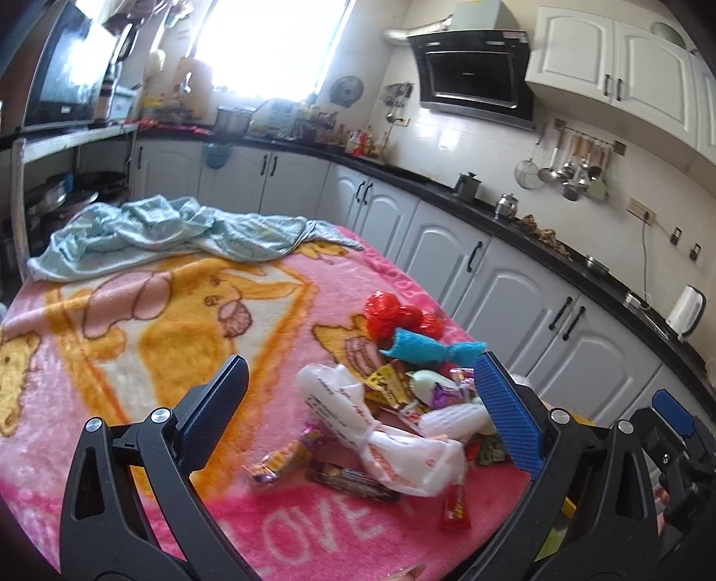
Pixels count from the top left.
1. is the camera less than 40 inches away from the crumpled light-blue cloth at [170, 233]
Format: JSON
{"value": true}
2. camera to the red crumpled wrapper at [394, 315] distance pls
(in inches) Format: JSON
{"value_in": 15}
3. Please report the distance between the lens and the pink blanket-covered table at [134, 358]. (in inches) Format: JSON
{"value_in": 9}
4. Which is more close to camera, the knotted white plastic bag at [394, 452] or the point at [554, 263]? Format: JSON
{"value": "knotted white plastic bag at [394, 452]"}
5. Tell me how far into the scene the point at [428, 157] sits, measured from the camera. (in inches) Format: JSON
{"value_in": 70}
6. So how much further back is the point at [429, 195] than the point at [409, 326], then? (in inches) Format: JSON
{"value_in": 29}
